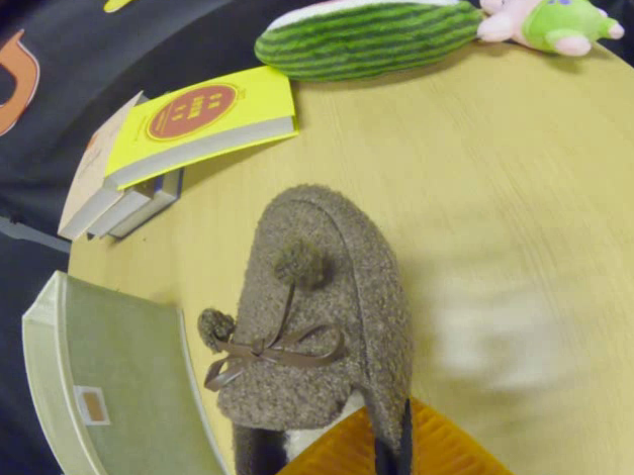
straight-line distance the pale wooden worktop near [542, 206] to the pale green storage box near [122, 399] (mm) = 453
farther target (the surface at [586, 250], the watermelon-slice plush near [370, 35]) = watermelon-slice plush near [370, 35]
depth reading for the surface at [239, 136] (mm) = 408
distance from camera to the pale wooden worktop near [542, 206] (mm) = 255
the surface at [339, 445] depth estimate (mm) = 96
